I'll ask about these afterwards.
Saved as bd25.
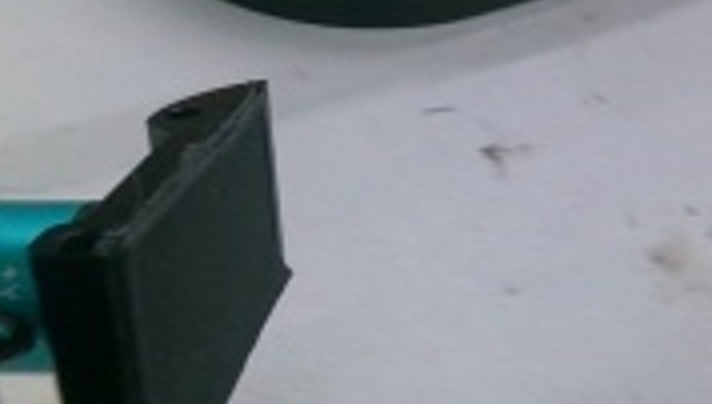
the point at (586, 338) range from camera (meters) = 0.183
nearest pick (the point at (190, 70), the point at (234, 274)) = point at (234, 274)
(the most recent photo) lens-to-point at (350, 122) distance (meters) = 0.229
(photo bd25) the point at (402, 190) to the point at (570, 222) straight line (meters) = 0.041
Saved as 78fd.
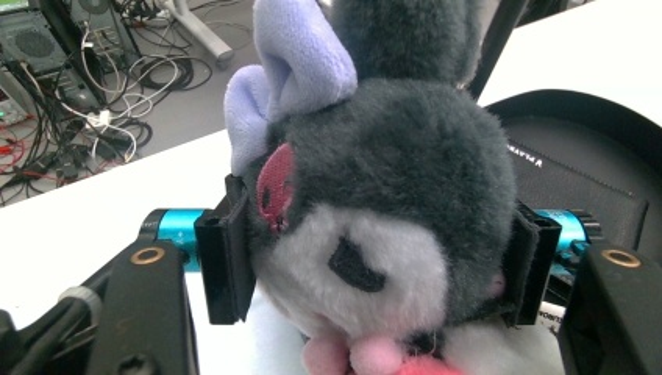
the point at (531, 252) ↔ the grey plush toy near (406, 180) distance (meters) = 0.034
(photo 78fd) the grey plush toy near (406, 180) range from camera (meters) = 0.071
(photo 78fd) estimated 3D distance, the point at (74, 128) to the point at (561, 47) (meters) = 1.336
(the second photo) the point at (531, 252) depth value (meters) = 0.075
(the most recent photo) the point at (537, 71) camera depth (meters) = 0.337
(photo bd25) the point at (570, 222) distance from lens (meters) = 0.206
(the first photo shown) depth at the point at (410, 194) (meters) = 0.211
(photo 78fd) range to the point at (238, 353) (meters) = 0.182
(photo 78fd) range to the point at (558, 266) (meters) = 0.079
